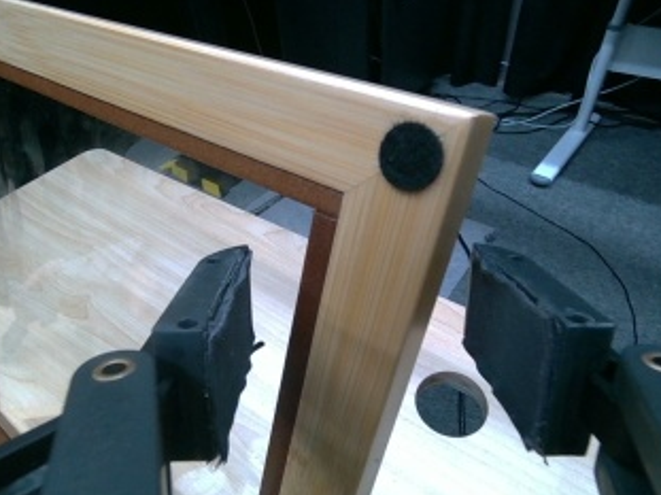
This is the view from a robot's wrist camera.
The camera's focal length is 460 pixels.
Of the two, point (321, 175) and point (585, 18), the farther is point (585, 18).
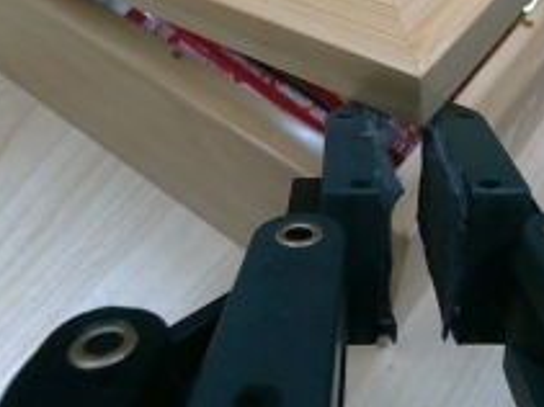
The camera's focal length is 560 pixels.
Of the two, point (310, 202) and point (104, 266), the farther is point (104, 266).
